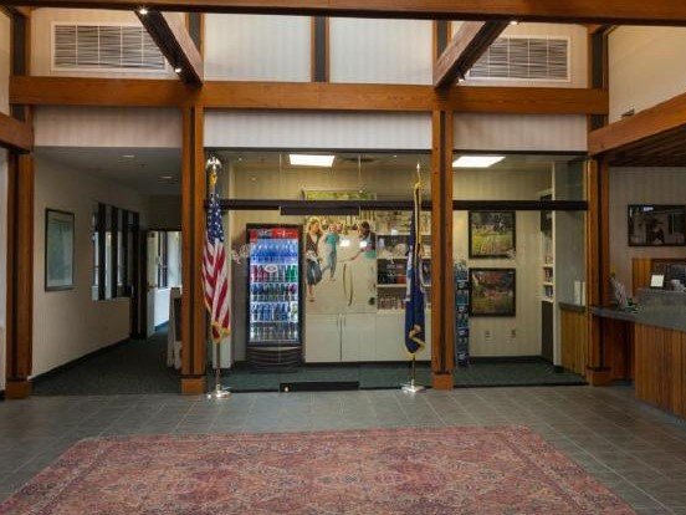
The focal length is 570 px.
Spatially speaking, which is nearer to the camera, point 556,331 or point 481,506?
point 481,506

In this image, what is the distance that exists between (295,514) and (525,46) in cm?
609

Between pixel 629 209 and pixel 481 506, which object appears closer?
pixel 481 506

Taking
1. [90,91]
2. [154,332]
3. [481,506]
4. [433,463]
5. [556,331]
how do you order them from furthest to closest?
[154,332], [556,331], [90,91], [433,463], [481,506]

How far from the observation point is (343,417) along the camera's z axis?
5676mm

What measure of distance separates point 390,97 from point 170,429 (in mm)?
4407

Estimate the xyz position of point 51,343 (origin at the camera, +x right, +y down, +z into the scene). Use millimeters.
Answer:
(-3883, 1151, 7585)

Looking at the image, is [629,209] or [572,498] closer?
[572,498]

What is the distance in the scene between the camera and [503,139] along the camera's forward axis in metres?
7.07

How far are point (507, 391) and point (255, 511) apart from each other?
406cm

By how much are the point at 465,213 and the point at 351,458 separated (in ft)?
15.8

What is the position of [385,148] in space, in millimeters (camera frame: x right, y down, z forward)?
(525, -1332, 6938)

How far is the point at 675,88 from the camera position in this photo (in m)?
5.82

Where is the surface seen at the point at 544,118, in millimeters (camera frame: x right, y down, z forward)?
(2534, -1739, 7094)

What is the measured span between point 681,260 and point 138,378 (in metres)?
7.37

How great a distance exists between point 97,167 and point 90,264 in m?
1.64

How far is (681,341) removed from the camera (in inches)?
209

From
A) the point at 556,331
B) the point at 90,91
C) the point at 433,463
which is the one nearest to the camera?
the point at 433,463

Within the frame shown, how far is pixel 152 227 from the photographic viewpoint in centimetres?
1189

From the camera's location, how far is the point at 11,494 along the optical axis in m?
3.82

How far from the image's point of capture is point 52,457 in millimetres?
4553

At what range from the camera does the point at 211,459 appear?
4469mm

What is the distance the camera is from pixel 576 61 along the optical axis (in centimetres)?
714
